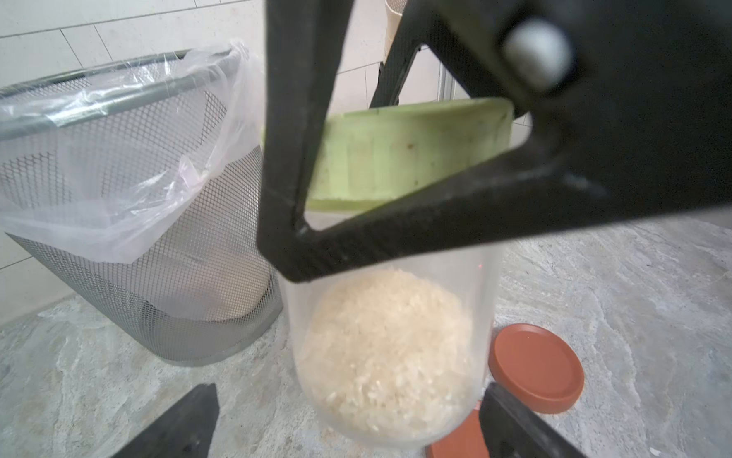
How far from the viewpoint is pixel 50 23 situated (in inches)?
13.43

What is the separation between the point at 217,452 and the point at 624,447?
1.221 feet

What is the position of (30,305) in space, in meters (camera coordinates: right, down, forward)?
(-0.542, 0.114, 0.409)

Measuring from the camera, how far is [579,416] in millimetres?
273

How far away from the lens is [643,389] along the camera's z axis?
29.1 centimetres

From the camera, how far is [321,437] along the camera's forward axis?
26.1 centimetres

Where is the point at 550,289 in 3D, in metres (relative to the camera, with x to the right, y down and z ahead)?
(0.237, 0.073, 0.372)

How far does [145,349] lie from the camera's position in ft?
1.11

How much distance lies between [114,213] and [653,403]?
496 mm

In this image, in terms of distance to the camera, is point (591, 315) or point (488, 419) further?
point (591, 315)

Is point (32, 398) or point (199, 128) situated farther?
point (32, 398)

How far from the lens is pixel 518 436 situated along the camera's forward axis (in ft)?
0.25

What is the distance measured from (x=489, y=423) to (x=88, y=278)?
32.6 cm

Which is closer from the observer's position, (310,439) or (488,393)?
(488,393)

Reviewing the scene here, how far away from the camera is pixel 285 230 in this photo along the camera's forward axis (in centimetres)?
6.6

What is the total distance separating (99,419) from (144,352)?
7.3 centimetres

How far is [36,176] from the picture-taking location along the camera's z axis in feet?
0.52
